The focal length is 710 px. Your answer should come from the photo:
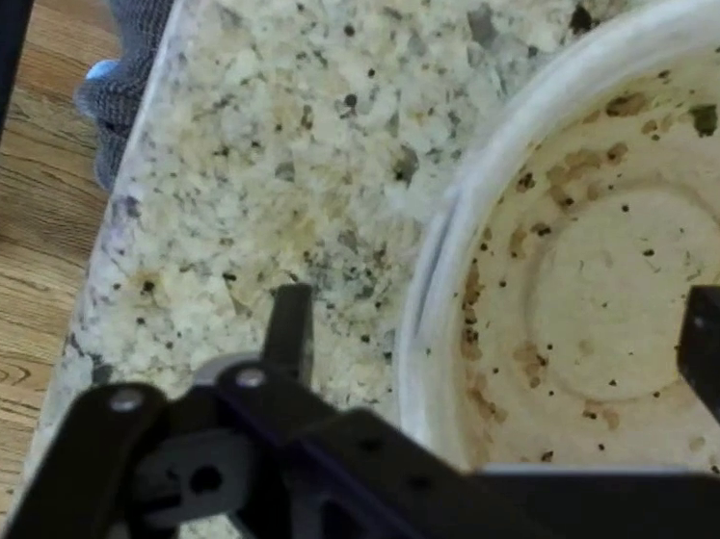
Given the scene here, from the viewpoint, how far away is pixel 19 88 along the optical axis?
1072mm

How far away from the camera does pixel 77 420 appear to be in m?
0.10

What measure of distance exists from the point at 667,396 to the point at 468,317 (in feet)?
0.30

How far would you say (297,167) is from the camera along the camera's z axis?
9.33 inches

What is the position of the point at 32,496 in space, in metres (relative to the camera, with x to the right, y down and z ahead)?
(-0.041, 0.028, 0.089)

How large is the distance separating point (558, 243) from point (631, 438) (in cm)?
8.2

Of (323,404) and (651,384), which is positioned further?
(651,384)

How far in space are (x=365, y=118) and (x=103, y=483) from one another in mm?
170

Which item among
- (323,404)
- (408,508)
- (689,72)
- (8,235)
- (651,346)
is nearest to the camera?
(408,508)

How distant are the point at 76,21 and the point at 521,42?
100.6 centimetres

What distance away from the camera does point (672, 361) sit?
0.27m

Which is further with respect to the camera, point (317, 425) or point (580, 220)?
point (580, 220)

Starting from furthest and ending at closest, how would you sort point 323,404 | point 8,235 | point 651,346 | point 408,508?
point 8,235, point 651,346, point 323,404, point 408,508

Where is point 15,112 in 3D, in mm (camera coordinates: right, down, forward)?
(-522, -240, 1077)

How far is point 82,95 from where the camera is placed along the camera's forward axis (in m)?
0.34

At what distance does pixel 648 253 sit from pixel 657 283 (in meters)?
0.01

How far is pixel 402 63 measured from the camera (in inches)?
9.28

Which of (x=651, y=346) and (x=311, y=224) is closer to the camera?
(x=311, y=224)

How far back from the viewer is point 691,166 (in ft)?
0.81

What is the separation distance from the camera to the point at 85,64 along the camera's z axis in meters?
1.09

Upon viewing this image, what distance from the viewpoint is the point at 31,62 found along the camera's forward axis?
1067 millimetres

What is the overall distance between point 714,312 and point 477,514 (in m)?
0.09

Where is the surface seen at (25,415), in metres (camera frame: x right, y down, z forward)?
(-0.554, 0.242, 1.185)
